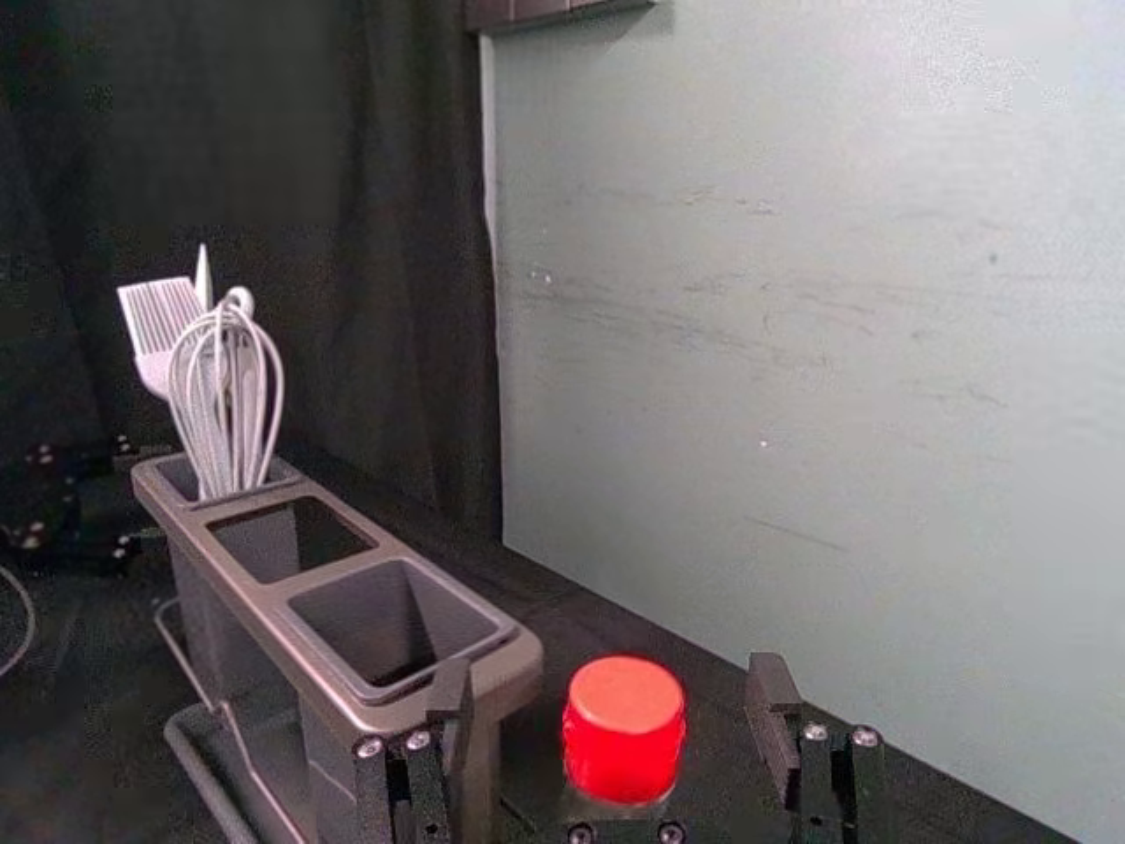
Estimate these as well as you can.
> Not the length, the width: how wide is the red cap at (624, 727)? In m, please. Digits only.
0.033
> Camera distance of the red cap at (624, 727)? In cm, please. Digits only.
17.1
